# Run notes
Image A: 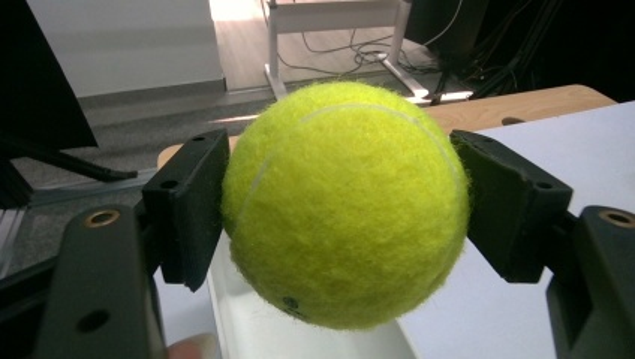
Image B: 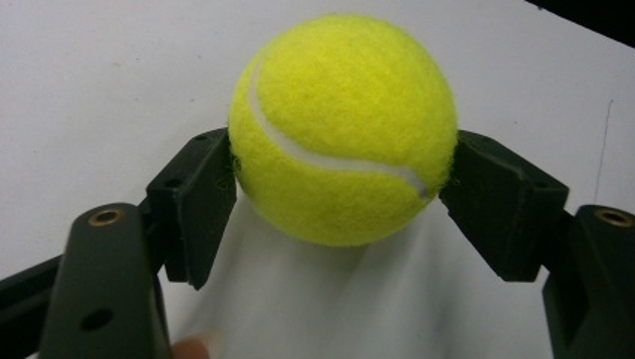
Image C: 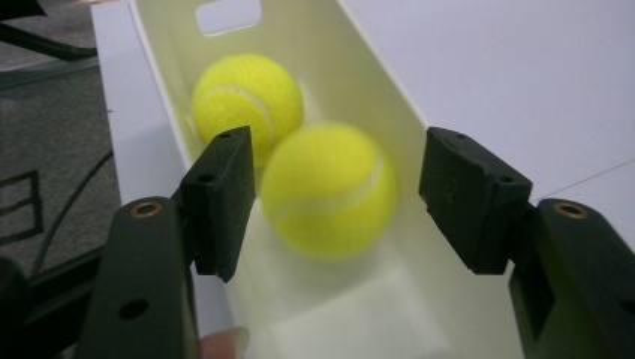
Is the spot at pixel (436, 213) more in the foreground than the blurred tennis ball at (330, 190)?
Yep.
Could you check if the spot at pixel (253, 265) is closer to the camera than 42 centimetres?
Yep.
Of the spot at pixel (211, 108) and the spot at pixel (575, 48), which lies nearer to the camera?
The spot at pixel (211, 108).
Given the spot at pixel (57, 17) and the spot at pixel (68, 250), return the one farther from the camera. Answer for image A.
The spot at pixel (57, 17).
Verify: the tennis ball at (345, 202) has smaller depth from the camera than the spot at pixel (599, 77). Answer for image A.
Yep.
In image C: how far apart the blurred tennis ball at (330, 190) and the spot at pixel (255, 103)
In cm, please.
6.4 centimetres.
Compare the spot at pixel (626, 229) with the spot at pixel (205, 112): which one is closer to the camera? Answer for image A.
The spot at pixel (626, 229).
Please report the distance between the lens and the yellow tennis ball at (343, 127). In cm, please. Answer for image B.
6.6 centimetres.
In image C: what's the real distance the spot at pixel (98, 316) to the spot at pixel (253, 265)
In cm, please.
14.7 centimetres.
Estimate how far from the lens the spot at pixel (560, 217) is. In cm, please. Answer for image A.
7.4 centimetres.
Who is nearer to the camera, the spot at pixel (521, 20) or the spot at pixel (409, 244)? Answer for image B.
The spot at pixel (409, 244).
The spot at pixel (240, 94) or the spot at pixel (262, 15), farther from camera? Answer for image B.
The spot at pixel (262, 15).
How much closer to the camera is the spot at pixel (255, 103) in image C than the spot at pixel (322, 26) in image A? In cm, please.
154.8 centimetres.
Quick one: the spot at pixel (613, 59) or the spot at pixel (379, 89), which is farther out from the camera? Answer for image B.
The spot at pixel (613, 59).
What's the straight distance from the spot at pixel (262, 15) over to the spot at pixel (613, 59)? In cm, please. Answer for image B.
21.5 centimetres.
